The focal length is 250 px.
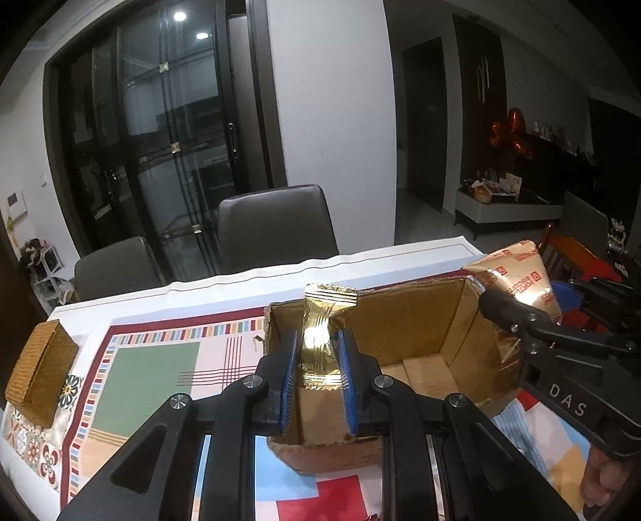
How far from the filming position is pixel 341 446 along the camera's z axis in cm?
13.0

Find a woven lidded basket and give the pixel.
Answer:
(40, 373)

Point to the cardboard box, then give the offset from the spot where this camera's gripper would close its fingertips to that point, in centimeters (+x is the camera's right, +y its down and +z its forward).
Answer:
(425, 361), offset (15.6, 9.4, 18.8)

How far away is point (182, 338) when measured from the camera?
41.8 cm

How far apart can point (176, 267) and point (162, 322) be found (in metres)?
1.234

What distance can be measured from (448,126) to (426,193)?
1.006m

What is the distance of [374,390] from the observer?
0.074 metres

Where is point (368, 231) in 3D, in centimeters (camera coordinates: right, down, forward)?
(30.0, -24.2, 141.7)

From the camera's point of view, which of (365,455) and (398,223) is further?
(398,223)

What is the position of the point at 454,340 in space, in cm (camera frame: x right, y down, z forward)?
(18.7, 9.2, 29.1)

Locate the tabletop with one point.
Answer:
(152,361)

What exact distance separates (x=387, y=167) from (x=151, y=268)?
1.198 meters

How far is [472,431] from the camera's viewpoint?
0.167ft

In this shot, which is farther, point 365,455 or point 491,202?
point 491,202

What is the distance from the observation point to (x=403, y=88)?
8.303 feet

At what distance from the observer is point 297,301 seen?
24.9 centimetres

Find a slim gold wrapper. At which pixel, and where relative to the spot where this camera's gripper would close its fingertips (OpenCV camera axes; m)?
[321,333], offset (0.002, -0.005, -0.011)

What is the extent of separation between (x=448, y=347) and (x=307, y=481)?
0.849 ft

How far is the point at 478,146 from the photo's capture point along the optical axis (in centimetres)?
184.5

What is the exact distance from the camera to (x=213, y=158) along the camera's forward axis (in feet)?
3.792

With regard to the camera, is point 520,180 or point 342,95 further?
point 520,180
